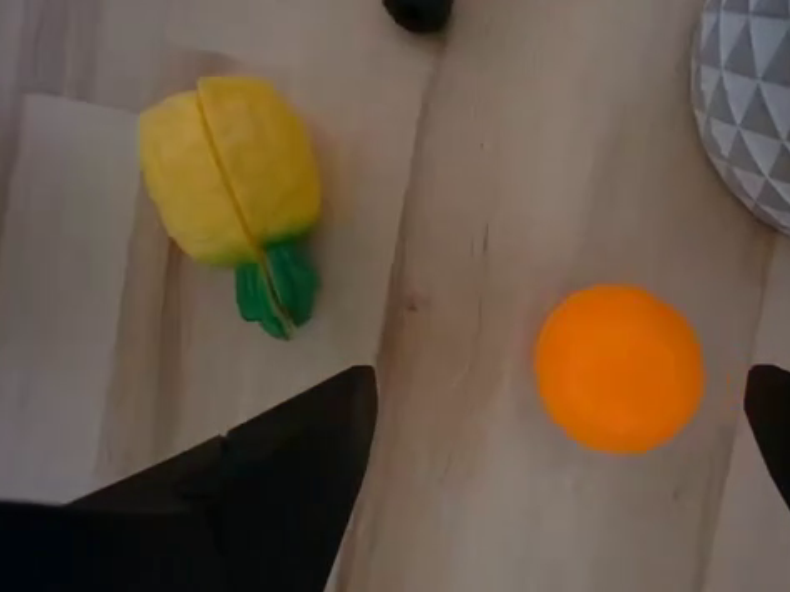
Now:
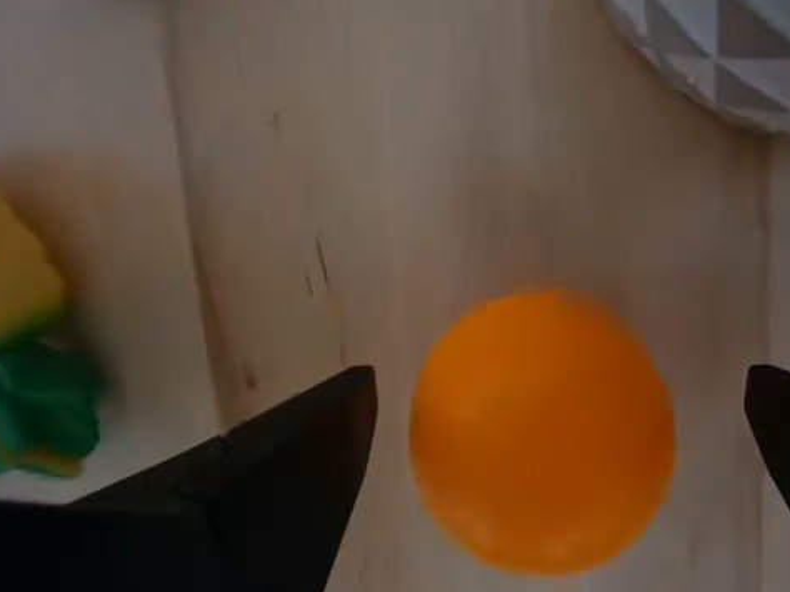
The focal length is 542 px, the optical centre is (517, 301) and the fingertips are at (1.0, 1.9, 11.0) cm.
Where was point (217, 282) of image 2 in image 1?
[410, 238]
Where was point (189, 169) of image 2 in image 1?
[417, 160]
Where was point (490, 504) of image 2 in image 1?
[594, 393]
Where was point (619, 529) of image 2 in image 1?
[665, 426]
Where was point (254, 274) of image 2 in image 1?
[438, 236]
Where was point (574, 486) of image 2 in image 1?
[645, 392]
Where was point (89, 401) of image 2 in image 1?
[312, 291]
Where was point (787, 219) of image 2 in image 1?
[777, 283]
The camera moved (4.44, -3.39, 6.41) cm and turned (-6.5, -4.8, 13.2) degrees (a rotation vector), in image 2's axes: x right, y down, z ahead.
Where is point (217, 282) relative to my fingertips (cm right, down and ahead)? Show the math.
In image 1: (410, 238)
Lens distortion: small
Corrected for the turn = (410, 238) rotated by (6.5, 4.8, -13.2) degrees = (436, 198)
Parallax in x = 436 - 217 = 219 px
Pixels from centre = 436 - 517 = -81 px
Depth = (focal length · move right - pixels from centre · move ahead) / parallax = (542 · 4.44 - (-81) · 6.41) / 219 = (2406.48 - (-519.21)) / 219 = 2925.69 / 219 = 13.4 cm
Right of the camera = (x - centre x) · depth / focal length = (217 - 517) · 13.4 / 542 = -7.4 cm
Down from the camera = (y - centre y) · depth / focal length = (282 - 301) · 13.4 / 542 = -0.5 cm
Offset = (right, down, depth) - fingertips = (-7.4, -0.5, 13.4) - (1.0, 1.9, 11.0) = (-8.4, -2.4, 2.4) cm
Would the fingertips close on that exact spot? no
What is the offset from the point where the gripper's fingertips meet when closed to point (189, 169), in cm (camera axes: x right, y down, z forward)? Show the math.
In image 1: (417, 160)
Lens distortion: small
Corrected for the turn = (417, 160) rotated by (6.5, 4.8, -13.2) degrees = (423, 118)
Parallax in x = 423 - 189 = 234 px
Pixels from centre = 423 - 517 = -94 px
Depth = (focal length · move right - pixels from centre · move ahead) / parallax = (542 · 4.44 - (-94) · 6.41) / 234 = (2406.48 - (-602.54)) / 234 = 3009.02 / 234 = 12.9 cm
Right of the camera = (x - centre x) · depth / focal length = (189 - 517) · 12.9 / 542 = -7.8 cm
Down from the camera = (y - centre y) · depth / focal length = (169 - 301) · 12.9 / 542 = -3.1 cm
Offset = (right, down, depth) - fingertips = (-7.8, -3.1, 12.9) - (1.0, 1.9, 11.0) = (-8.8, -5.0, 1.9) cm
Would the fingertips close on that exact spot? no
